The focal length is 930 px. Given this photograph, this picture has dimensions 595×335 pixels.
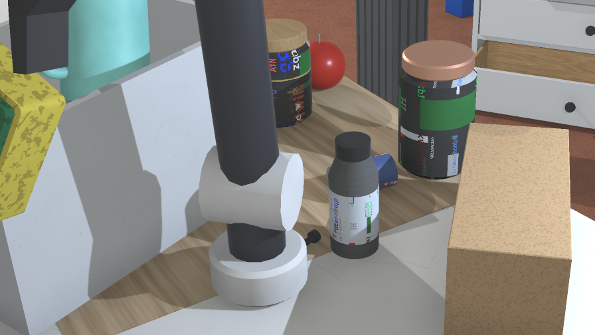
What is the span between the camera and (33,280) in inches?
28.05

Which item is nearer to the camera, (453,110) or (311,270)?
(311,270)

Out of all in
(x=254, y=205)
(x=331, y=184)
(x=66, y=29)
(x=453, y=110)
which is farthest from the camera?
(x=453, y=110)

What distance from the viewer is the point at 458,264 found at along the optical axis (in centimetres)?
66.9

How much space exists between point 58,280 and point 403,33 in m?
1.57

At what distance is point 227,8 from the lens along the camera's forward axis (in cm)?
62.1

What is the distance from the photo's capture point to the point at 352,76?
283.2 cm

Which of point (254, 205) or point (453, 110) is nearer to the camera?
point (254, 205)

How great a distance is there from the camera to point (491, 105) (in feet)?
8.30

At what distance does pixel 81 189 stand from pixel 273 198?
0.505 ft

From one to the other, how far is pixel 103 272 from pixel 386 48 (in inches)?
60.34

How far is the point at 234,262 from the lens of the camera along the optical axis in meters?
0.74

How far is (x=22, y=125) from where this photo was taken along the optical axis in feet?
1.09

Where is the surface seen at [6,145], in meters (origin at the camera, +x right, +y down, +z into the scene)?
(-0.104, -0.008, 0.333)

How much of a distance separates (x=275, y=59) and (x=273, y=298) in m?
0.32

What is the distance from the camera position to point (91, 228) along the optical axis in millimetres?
747

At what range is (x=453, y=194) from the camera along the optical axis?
886mm

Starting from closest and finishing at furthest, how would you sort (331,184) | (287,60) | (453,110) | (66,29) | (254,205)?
(66,29)
(254,205)
(331,184)
(453,110)
(287,60)

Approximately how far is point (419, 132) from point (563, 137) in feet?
0.47

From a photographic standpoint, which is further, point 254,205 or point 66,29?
point 254,205

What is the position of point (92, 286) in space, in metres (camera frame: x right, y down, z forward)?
(-0.169, 0.098, 0.766)

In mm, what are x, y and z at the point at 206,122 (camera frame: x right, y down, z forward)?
(-81, -40, 824)

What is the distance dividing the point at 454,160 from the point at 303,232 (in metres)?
0.17
